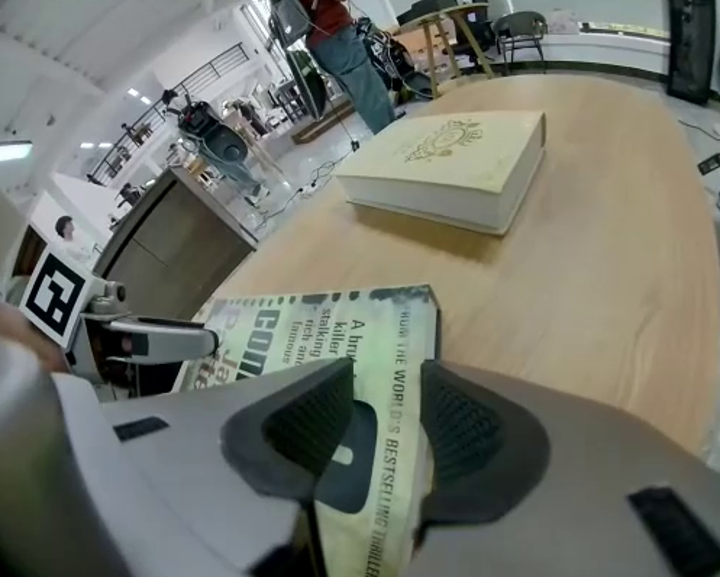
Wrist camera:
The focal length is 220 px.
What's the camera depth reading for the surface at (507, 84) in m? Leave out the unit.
0.28
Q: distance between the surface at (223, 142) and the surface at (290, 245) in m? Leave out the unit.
2.11
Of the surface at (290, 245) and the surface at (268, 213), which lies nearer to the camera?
surface at (290, 245)
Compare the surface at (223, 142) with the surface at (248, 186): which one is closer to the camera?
surface at (223, 142)
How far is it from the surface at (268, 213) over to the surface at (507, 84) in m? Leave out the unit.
1.89
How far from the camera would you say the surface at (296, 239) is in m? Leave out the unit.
0.31
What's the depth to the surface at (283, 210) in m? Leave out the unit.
1.65
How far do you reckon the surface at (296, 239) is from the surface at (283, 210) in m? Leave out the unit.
1.54
